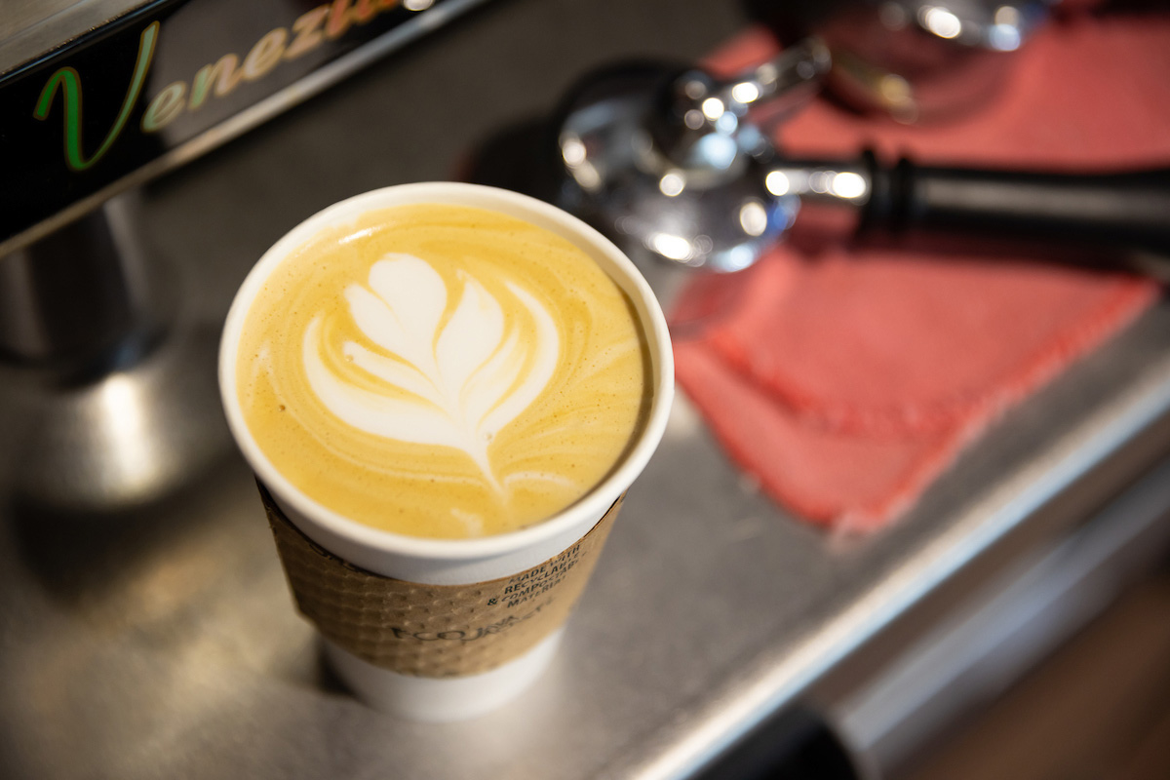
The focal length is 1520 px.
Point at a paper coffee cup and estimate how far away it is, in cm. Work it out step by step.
Location: (445, 585)
Edges: (416, 716), (487, 187)
Apparent size = √((487 − 416)² + (716 − 187)²) = 534 px
Physical size ≈ 11.4 cm
Depth = focal length × physical size ÷ apparent size = 1520 × 11.4 ÷ 534 = 32.4 cm
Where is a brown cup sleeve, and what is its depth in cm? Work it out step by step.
Location: (433, 609)
Edges: (292, 596), (569, 609)
Apparent size = √((569 − 292)² + (609 − 596)²) = 277 px
Physical size ≈ 6.0 cm
Depth = focal length × physical size ÷ apparent size = 1520 × 6.0 ÷ 277 = 32.9 cm
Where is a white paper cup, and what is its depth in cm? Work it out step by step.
Location: (452, 552)
Edges: (425, 716), (481, 187)
Apparent size = √((481 − 425)² + (716 − 187)²) = 532 px
Physical size ≈ 11.1 cm
Depth = focal length × physical size ÷ apparent size = 1520 × 11.1 ÷ 532 = 31.7 cm
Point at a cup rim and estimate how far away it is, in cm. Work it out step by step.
Location: (479, 543)
Edges: (218, 361), (672, 385)
Apparent size = √((672 − 218)² + (385 − 361)²) = 455 px
Physical size ≈ 9.4 cm
Depth = focal length × physical size ÷ apparent size = 1520 × 9.4 ÷ 455 = 31.4 cm
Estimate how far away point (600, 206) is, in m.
0.43
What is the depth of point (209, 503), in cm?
41.7
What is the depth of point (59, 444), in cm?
42.0
